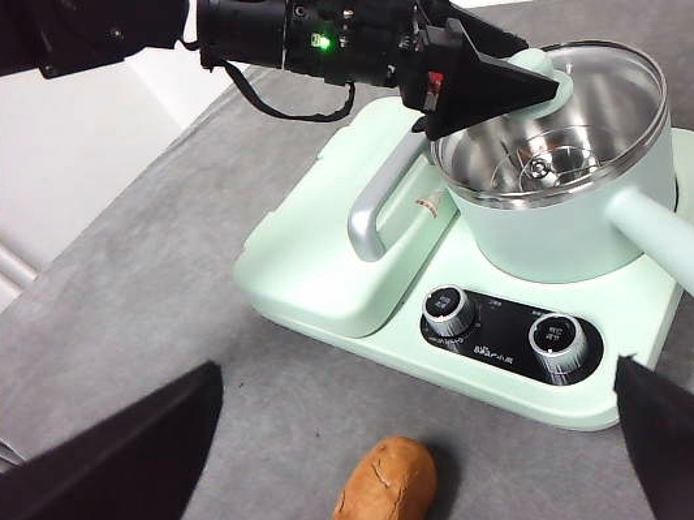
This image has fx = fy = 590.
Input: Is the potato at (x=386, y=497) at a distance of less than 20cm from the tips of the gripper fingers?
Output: No.
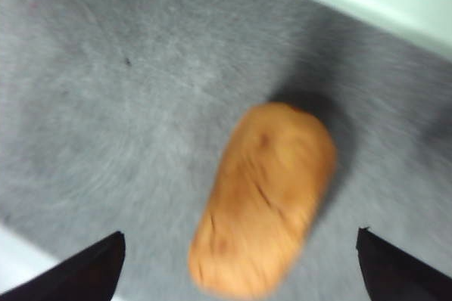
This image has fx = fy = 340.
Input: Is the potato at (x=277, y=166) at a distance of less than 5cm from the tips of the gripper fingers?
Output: Yes.
